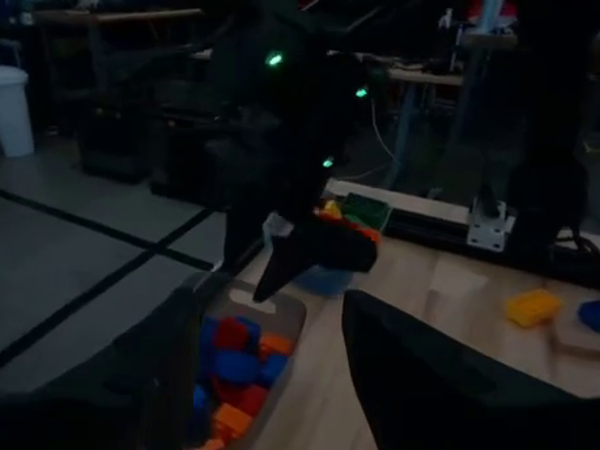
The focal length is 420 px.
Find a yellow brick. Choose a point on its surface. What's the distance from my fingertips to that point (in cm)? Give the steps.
Where the fingertips would meet: pixel (277, 313), depth: about 11.0 cm
Yellow brick: pixel (532, 308), depth: about 52.5 cm
Forward = object depth - fingertip depth = 52.5 - 11.0 = 41.5 cm
Right of the fingertips: about 35.9 cm
Down from the fingertips: about 6.7 cm
Total distance = sqrt(forward^2 + right^2 + down^2) = sqrt(41.5^2 + 35.9^2 + 6.7^2) = 55.3 cm
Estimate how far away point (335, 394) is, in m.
0.435
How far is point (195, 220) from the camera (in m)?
2.436
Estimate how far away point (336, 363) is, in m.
0.472
